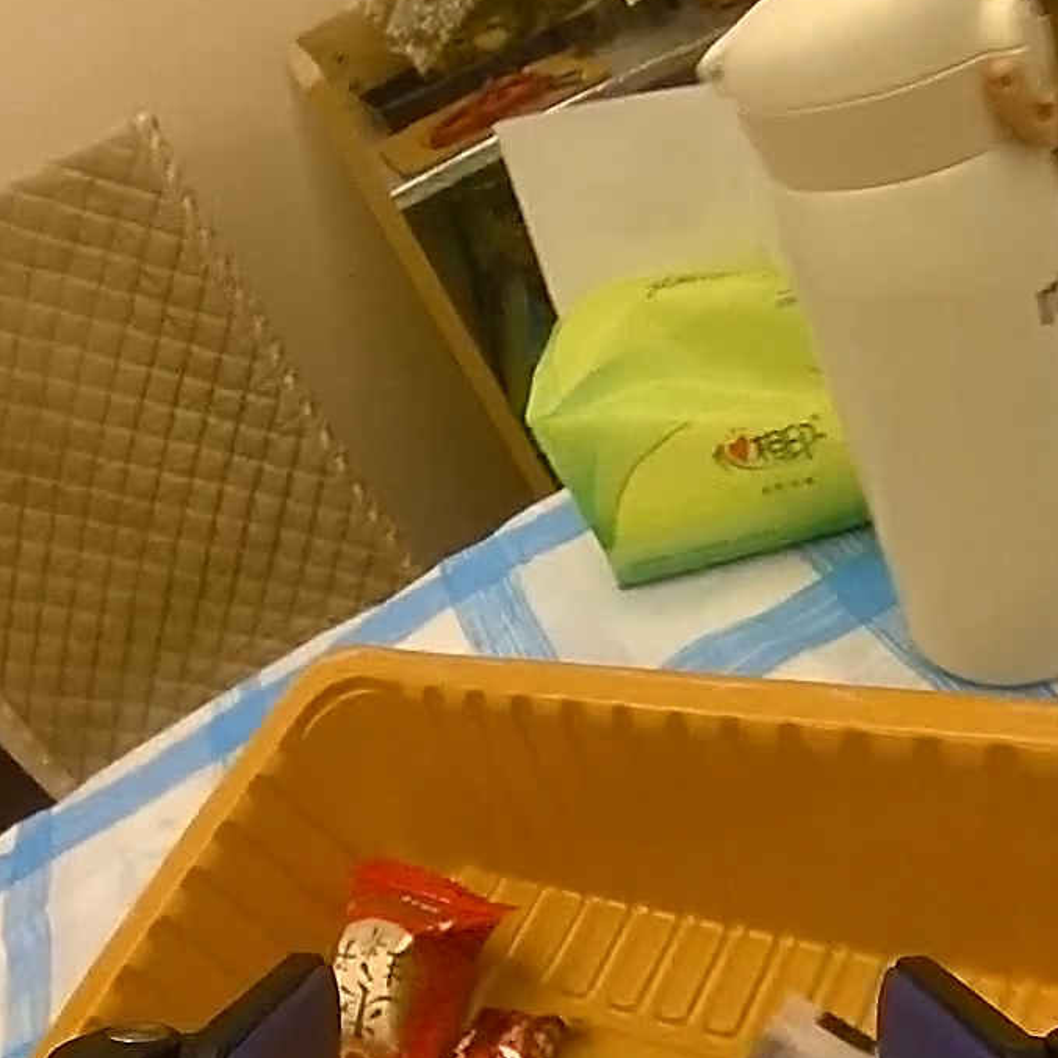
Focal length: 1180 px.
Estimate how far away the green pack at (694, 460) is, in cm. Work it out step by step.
Actual size ≈ 9.5 cm
Edge pixels: (642, 279), (724, 561)
Size in pixels = √((724 - 642)² + (561 - 279)²) = 294 px
Distance from the camera = focal length × actual size / size in pixels = 1180 × 9.5 / 294 = 38.1 cm
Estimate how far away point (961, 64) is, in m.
0.19
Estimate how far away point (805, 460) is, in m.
0.35
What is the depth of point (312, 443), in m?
1.00
